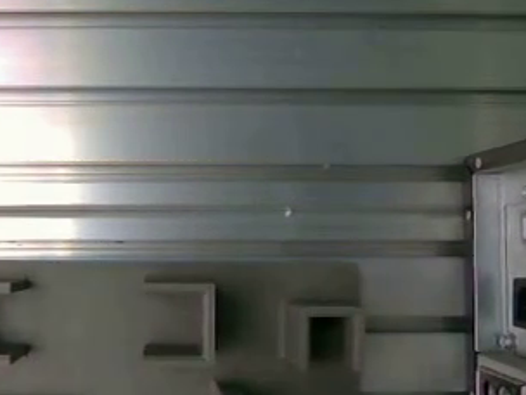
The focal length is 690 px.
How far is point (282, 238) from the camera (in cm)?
35.8
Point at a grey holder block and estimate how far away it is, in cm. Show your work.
Location: (320, 333)
Opposite edges: (281, 335), (362, 337)
Size in pixels = sqrt((362 - 281)**2 + (337 - 335)**2) = 81 px
Real size ~ 4.0 cm
Depth = focal length * real size / size in pixels = 690 * 4.0 / 81 = 34.1 cm
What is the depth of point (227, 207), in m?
0.358
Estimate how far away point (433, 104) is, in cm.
35.8
